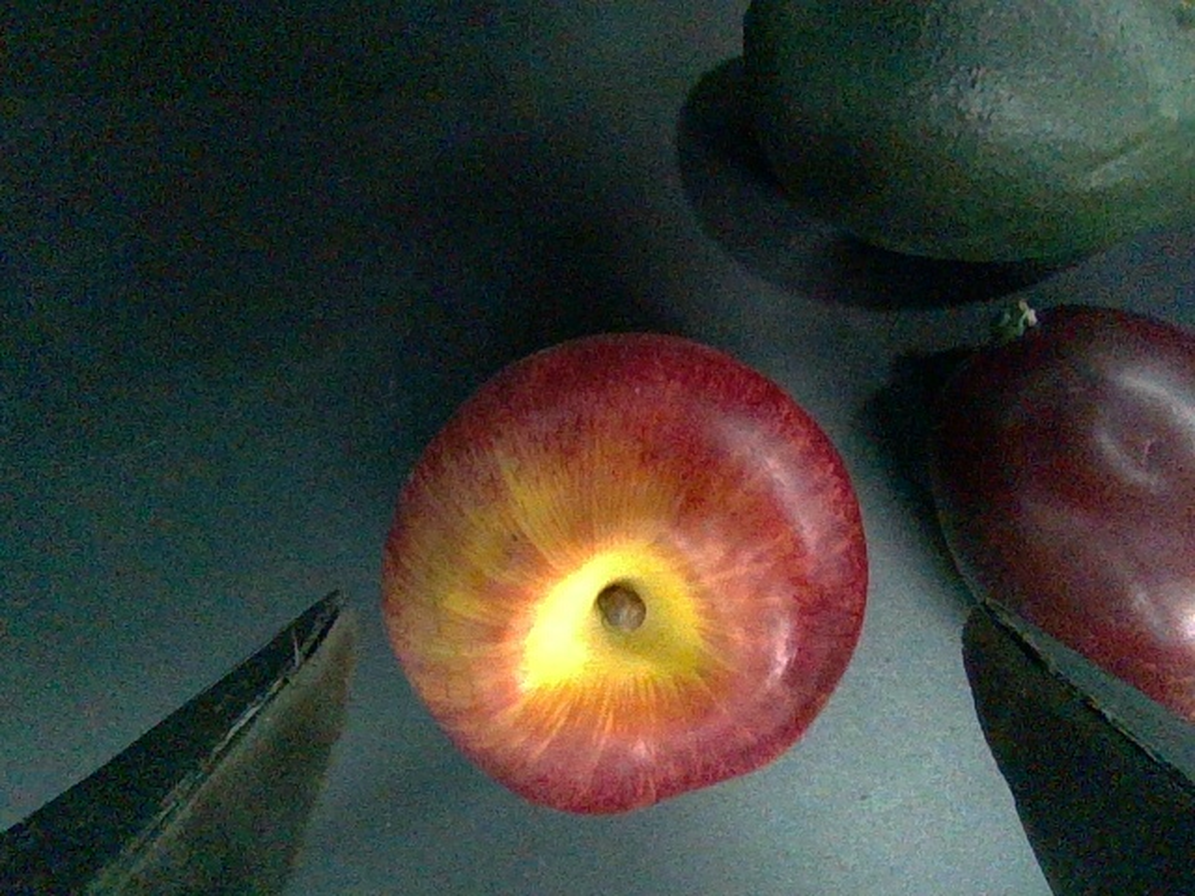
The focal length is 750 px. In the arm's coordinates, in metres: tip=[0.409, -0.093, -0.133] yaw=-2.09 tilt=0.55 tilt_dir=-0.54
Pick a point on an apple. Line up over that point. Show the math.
Apple: pixel (626, 570)
Going straight down, the gripper lands at: (653, 619)
Error right in the image ≈ -0.004 m
Error up in the image ≈ 0.007 m
Image right, in the arm's axes = (cos(yaw), sin(yaw)) = (cos(-2.09), sin(-2.09)) = (-0.496, -0.868)
Image up, in the arm's axes = (-sin(yaw), cos(yaw)) = (0.868, -0.496)
Move = error right × image right + error up × image up = -0.004 × (-0.496, -0.868) + 0.007 × (0.868, -0.496) = (0.008, 0.000) m
Target = tip + move = (0.409, -0.093) + (0.008, 0.000) = (0.417, -0.093) m
Length of the move = √(0.008² + 0.000²) = 0.008 m
Lined up already (within 0.02 m)? 0.008 < 0.02, so yes
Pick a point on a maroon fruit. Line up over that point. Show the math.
Maroon fruit: pixel (1083, 506)
Going straight down, the gripper lands at: (653, 619)
Error right in the image ≈ 0.073 m
Error up in the image ≈ 0.015 m
Image right, in the arm's axes = (cos(yaw), sin(yaw)) = (cos(-2.09), sin(-2.09)) = (-0.496, -0.868)
Image up, in the arm's axes = (-sin(yaw), cos(yaw)) = (0.868, -0.496)
Move = error right × image right + error up × image up = 0.073 × (-0.496, -0.868) + 0.015 × (0.868, -0.496) = (-0.023, -0.071) m
Target = tip + move = (0.409, -0.093) + (-0.023, -0.071) = (0.386, -0.164) m
Length of the move = √((-0.023)² + (-0.071)²) = 0.075 m
Lined up already (within 0.02 m)? 0.075 ≥ 0.02, so no
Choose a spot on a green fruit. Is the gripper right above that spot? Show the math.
Green fruit: pixel (971, 112)
Going straight down, the gripper lands at: (653, 619)
Error right in the image ≈ 0.048 m
Error up in the image ≈ 0.075 m
Image right, in the arm's axes = (cos(yaw), sin(yaw)) = (cos(-2.09), sin(-2.09)) = (-0.496, -0.868)
Image up, in the arm's axes = (-sin(yaw), cos(yaw)) = (0.868, -0.496)
Move = error right × image right + error up × image up = 0.048 × (-0.496, -0.868) + 0.075 × (0.868, -0.496) = (0.041, -0.079) m
Target = tip + move = (0.409, -0.093) + (0.041, -0.079) = (0.450, -0.172) m
Length of the move = √(0.041² + (-0.079)²) = 0.089 m
Lined up (within 0.02 m)? 0.089 ≥ 0.02, so no
